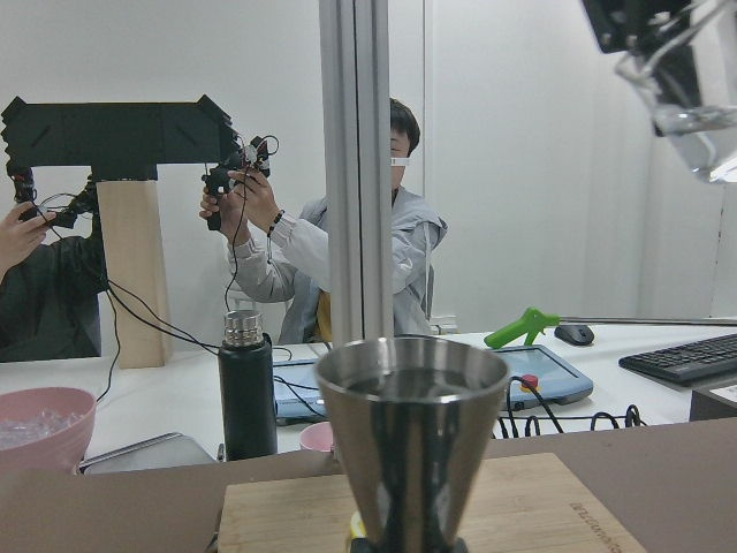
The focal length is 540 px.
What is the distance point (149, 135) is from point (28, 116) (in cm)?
22.5

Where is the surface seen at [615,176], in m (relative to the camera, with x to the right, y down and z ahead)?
(1.141, -0.476, 2.480)

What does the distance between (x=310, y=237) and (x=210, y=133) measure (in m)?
0.301

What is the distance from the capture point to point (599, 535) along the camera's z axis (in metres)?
0.427

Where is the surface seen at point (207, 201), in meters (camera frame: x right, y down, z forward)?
(-0.354, -0.173, 1.177)

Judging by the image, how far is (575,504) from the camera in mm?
468

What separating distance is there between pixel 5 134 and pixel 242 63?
1.414 meters

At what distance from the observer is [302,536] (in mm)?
433

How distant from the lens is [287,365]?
1.064 metres

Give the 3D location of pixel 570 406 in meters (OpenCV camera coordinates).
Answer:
(0.346, 0.217, 0.921)

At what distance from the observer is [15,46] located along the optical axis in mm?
2120

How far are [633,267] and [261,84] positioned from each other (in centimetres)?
181.6

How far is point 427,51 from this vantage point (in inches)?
93.70

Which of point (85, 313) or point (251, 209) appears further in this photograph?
point (85, 313)

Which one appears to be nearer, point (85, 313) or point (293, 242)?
point (293, 242)

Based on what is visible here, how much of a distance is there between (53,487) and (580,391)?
2.577ft

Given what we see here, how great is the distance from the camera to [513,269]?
265.7cm

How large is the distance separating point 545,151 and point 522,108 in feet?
0.762

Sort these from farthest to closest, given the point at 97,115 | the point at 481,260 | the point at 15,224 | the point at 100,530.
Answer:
1. the point at 481,260
2. the point at 15,224
3. the point at 97,115
4. the point at 100,530

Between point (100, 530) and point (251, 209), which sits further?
point (251, 209)

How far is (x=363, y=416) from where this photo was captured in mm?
156

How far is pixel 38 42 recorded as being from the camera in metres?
2.131

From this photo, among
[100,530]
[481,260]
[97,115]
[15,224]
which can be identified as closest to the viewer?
[100,530]
